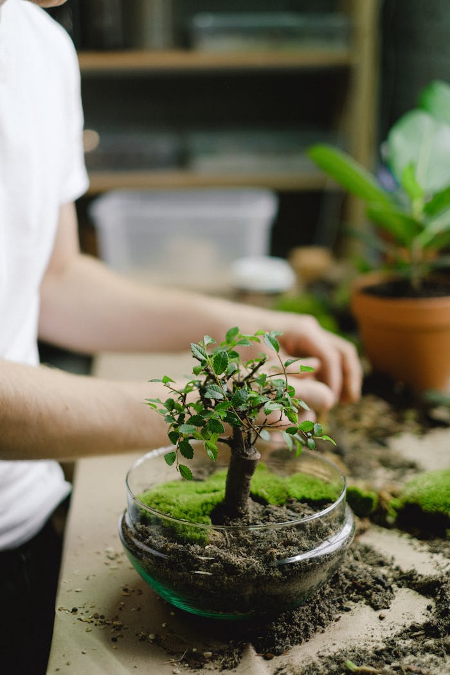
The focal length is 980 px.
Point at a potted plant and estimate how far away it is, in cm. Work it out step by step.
Position in the image: (236, 489)
Endpoints: (234, 327), (234, 617)
Size in pixels = 617 - 327 = 290 px
Actual size ~ 24.3 cm
Depth = focal length * actual size / size in pixels = 980 * 24.3 / 290 = 82.1 cm
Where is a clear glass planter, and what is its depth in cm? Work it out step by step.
Position in the image: (236, 549)
Endpoints: (123, 544), (351, 540)
Size in pixels = sqrt((351 - 123)**2 + (544 - 540)**2) = 228 px
Actual size ~ 18.9 cm
Depth = focal length * actual size / size in pixels = 980 * 18.9 / 228 = 81.2 cm
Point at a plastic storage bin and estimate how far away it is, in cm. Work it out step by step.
Position in the image: (183, 233)
Endpoints: (97, 237), (270, 229)
Size in pixels = sqrt((270 - 97)**2 + (237 - 229)**2) = 173 px
Actual size ~ 39.1 cm
Depth = focal length * actual size / size in pixels = 980 * 39.1 / 173 = 221.5 cm
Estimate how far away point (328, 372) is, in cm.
110.7
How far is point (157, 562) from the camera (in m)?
0.816
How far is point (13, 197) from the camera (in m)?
1.070
